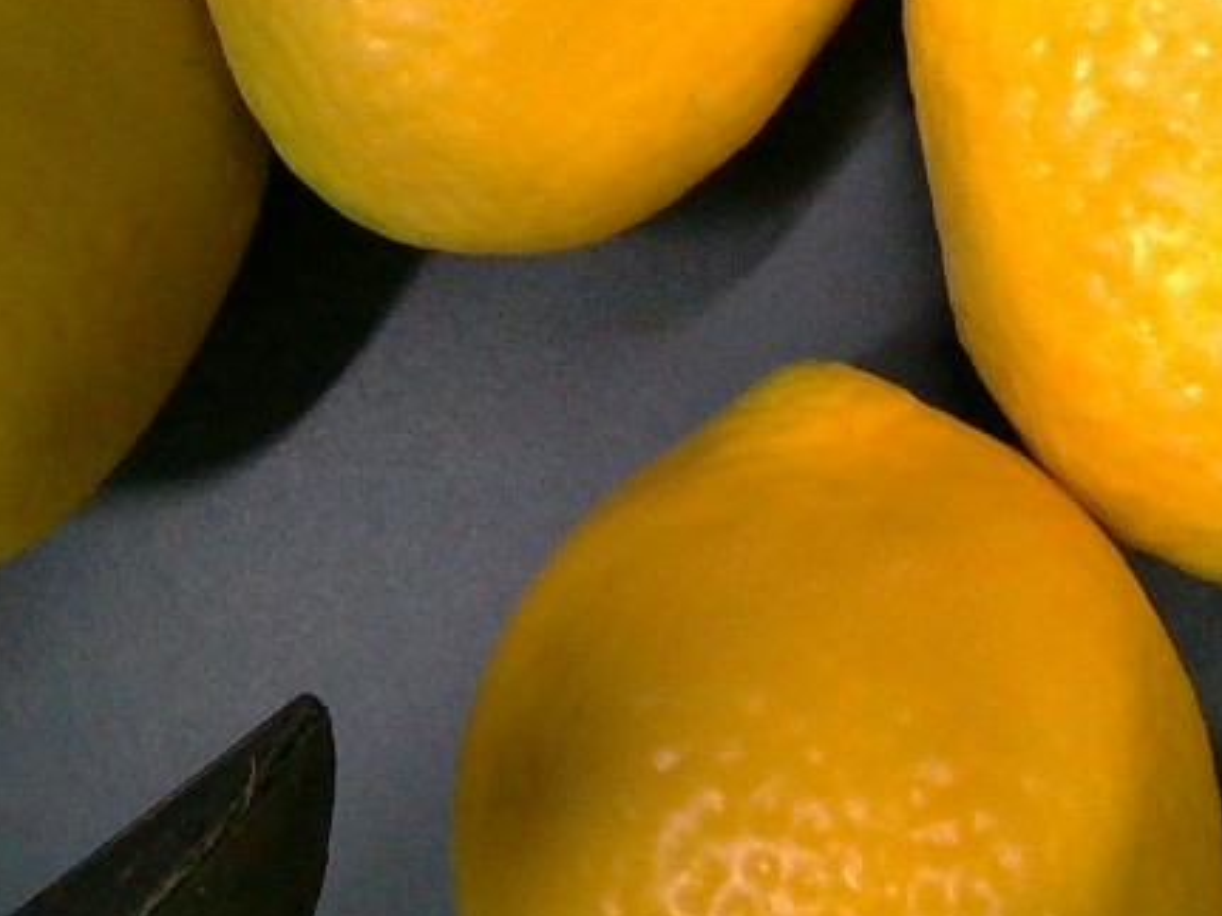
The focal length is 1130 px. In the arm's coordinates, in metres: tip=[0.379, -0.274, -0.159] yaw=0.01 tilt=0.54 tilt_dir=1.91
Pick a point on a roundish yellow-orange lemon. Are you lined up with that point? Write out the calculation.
Roundish yellow-orange lemon: at (843, 789)
Going straight down, the gripper lands at: (792, 746)
Offset right in the picture: about 0.006 m
Offset up in the picture: about 0.004 m
Picture right, in the arm's axes = (cos(yaw), sin(yaw)) = (cos(0.01), sin(0.01)) = (1.000, 0.010)
Picture up, in the arm's axes = (-sin(yaw), cos(yaw)) = (-0.010, 1.000)
Move = offset right * picture right + offset up * picture up = 0.006 * (1.000, 0.010) + 0.004 * (-0.010, 1.000) = (0.006, 0.004) m
Target = tip + move = (0.379, -0.274) + (0.006, 0.004) = (0.385, -0.270) m
Length of the move = sqrt(0.006^2 + 0.004^2) = 0.007 m
Lined up (within 0.02 m)? 0.007 < 0.02, so yes
